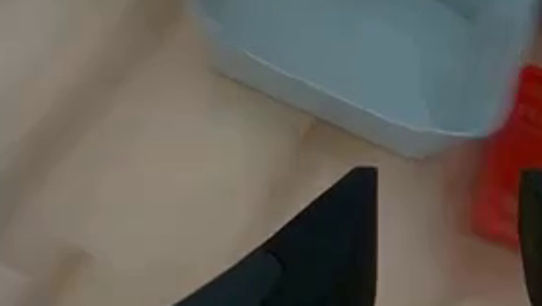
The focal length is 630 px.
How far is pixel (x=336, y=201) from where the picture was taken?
0.090 meters.

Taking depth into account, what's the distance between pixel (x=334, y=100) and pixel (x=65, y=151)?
0.161 meters.

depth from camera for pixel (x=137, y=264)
0.388 meters.

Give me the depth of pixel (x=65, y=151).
0.403 meters.

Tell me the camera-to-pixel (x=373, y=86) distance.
0.432 meters.

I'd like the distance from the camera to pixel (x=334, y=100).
0.377 meters.

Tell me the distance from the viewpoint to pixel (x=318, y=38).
0.438 meters.

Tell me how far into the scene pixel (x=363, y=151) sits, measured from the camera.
0.419 meters.

